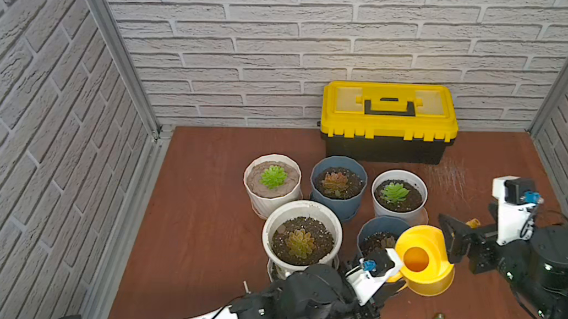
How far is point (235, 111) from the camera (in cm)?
121.9
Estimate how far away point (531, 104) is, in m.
1.19
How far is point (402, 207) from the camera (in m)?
0.95
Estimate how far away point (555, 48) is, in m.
1.05
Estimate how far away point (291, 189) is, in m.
0.94
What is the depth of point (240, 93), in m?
1.17
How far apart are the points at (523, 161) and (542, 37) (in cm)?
34.6
